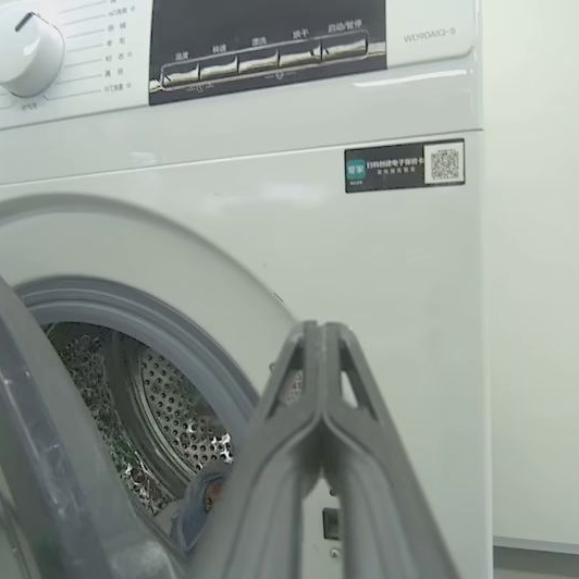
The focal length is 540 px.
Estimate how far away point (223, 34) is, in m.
0.281
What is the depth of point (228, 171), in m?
0.288
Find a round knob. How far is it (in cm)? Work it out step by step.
Location: (23, 45)
Edge pixels: (2, 85), (43, 20)
Apparent size = √((43 − 2)² + (85 − 20)²) = 77 px
True size ≈ 4.6 cm
Depth = focal length × true size / apparent size = 540 × 4.6 / 77 = 32.3 cm
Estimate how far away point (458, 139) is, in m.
0.251
